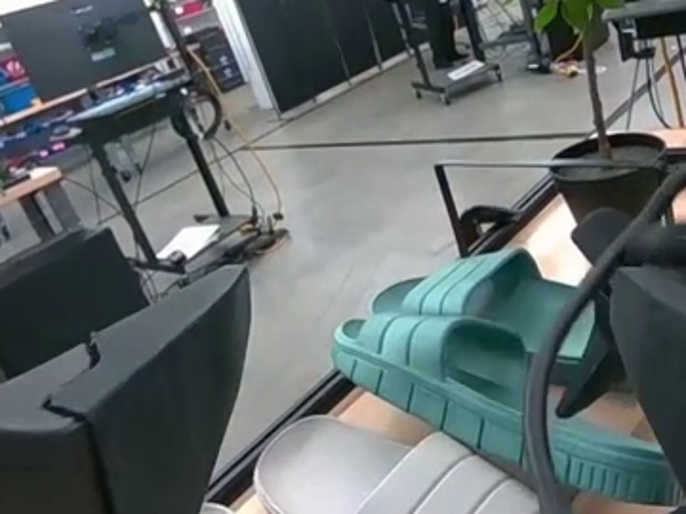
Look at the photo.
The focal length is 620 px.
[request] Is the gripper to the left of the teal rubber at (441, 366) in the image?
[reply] yep
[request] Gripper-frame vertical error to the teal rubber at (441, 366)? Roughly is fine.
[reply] Move 18 cm down.
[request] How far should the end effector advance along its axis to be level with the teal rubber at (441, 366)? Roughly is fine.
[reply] The teal rubber at (441, 366) is 22 cm ahead.
